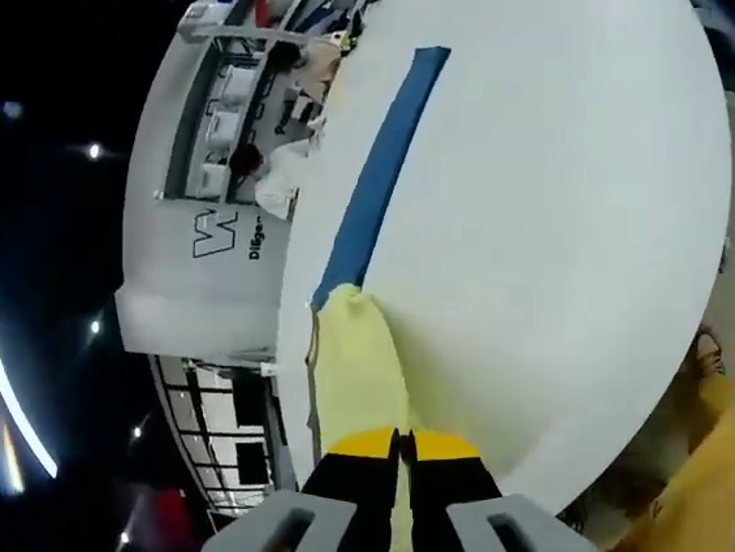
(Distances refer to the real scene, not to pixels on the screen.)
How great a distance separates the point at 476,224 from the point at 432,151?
0.305 ft

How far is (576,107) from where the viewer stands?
0.300 feet

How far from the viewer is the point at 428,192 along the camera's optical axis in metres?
0.230

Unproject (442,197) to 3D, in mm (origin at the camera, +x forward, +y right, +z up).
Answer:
(209, 59, 64)

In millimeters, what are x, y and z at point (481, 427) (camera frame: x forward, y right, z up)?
(155, 77, -103)

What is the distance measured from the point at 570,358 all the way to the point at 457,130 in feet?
0.597

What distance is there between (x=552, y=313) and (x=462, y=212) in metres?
0.099

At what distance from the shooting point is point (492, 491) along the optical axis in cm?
5.3

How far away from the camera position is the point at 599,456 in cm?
7.3

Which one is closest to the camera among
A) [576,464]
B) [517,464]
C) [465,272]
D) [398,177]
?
[576,464]

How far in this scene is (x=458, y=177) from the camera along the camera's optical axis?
190mm

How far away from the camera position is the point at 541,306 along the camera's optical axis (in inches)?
4.83

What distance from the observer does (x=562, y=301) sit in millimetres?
110

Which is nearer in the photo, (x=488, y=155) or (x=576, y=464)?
(x=576, y=464)

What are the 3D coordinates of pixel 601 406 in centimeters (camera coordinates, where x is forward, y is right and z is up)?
(8.0, 10.6, -5.8)

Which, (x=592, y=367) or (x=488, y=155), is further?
(x=488, y=155)

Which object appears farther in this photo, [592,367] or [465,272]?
[465,272]

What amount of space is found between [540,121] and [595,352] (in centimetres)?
12.8

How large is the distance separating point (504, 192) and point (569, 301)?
7.8cm

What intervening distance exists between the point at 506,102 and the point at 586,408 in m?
0.187

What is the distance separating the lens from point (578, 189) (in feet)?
0.328

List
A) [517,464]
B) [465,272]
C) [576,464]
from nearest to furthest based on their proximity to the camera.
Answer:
[576,464]
[517,464]
[465,272]

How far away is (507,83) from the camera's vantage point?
13.4 cm
